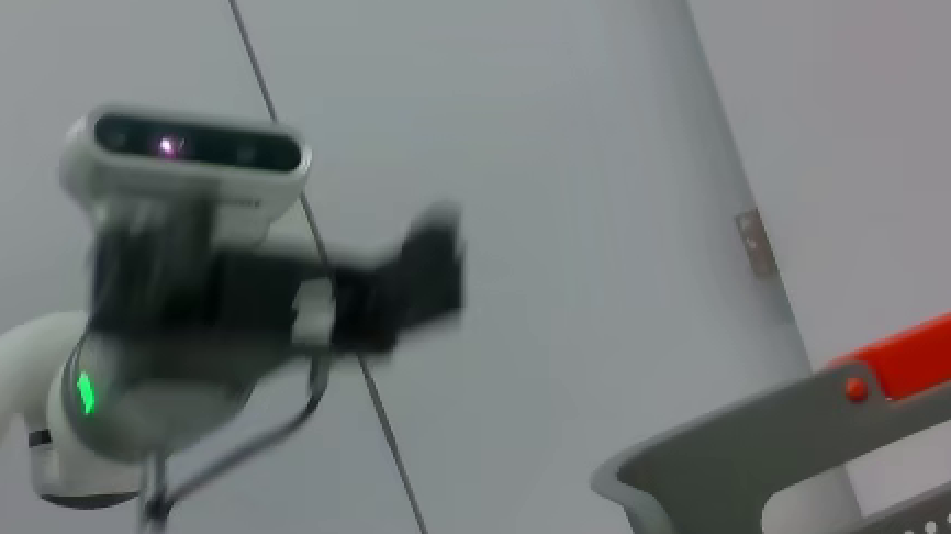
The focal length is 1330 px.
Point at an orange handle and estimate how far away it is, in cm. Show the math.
Location: (925, 354)
Edge pixels: (911, 330), (933, 385)
Size in the image = √((933 - 911)² + (385 - 330)²) = 59 px
Physical size ≈ 2.3 cm
Depth = focal length · physical size / size in the image = 1330 · 2.3 / 59 = 51.8 cm
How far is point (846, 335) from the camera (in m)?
0.797
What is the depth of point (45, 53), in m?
0.786
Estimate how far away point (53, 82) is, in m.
0.788
